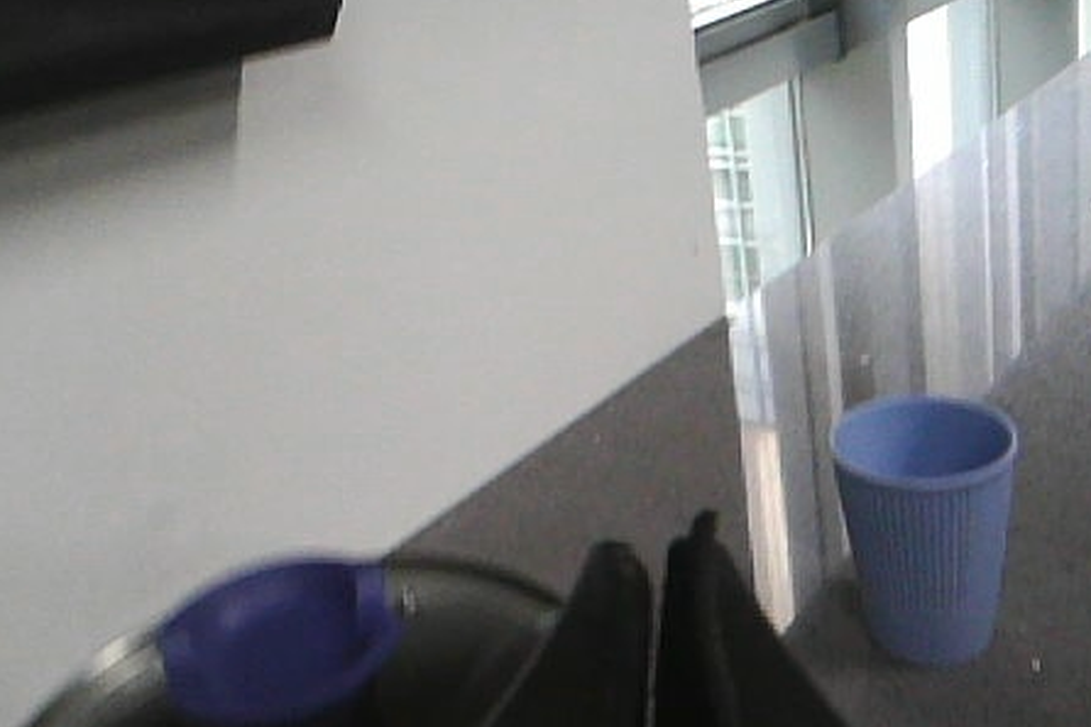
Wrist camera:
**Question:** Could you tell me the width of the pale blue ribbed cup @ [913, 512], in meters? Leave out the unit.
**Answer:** 0.068

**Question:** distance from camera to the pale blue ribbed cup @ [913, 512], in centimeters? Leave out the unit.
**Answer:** 50.6

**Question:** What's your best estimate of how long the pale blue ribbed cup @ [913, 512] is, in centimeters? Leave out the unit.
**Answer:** 12.1

